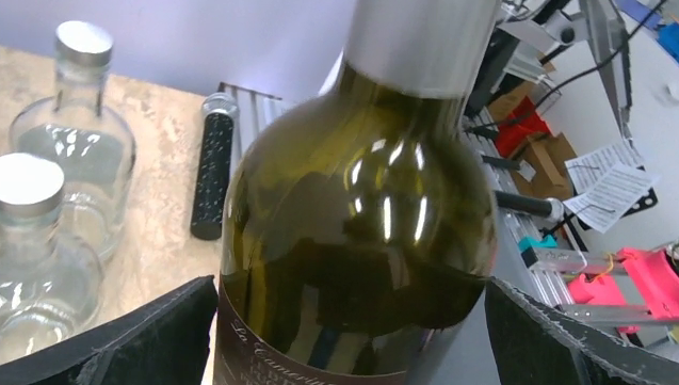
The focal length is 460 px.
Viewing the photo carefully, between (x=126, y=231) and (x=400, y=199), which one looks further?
(x=126, y=231)

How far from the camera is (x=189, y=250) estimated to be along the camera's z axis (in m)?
0.531

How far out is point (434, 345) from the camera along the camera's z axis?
110 millimetres

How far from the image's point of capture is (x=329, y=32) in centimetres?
69.2

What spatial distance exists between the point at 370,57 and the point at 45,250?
25.8 centimetres

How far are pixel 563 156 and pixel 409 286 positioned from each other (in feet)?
9.012

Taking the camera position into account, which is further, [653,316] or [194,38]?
[653,316]

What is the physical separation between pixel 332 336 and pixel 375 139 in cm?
4.4

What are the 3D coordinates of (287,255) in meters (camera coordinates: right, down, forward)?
(-0.011, 0.013, 0.098)

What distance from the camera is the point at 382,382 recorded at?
0.109 metres

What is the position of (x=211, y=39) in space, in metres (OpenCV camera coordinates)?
(-0.179, -0.214, 0.670)

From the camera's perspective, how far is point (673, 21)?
2235 mm

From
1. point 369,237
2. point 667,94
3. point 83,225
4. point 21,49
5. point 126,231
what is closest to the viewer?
point 369,237

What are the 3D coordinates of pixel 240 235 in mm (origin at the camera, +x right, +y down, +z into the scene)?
(-23, 10, 108)

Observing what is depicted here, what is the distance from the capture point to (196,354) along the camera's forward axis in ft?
0.429

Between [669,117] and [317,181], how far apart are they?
2.613 m

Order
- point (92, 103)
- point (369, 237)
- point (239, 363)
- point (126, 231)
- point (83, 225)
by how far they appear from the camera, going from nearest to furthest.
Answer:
point (369, 237) < point (239, 363) < point (92, 103) < point (83, 225) < point (126, 231)

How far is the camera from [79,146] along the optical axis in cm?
37.2

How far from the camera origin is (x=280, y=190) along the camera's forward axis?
101mm

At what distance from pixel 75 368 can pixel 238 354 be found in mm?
43

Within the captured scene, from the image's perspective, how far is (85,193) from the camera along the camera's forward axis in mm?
396

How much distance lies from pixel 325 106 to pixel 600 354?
76 millimetres

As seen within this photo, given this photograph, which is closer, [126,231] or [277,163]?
[277,163]
